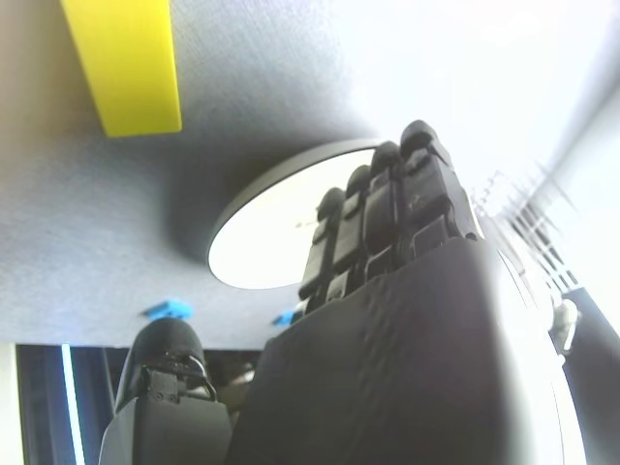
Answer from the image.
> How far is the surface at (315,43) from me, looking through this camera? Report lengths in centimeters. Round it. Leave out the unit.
15
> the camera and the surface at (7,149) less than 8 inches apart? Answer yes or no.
yes
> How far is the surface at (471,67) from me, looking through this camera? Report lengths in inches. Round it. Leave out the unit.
8
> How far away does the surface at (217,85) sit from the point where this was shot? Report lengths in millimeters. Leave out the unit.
147
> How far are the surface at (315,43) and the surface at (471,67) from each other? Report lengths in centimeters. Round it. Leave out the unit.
12
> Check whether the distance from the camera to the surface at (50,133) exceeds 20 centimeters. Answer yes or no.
no
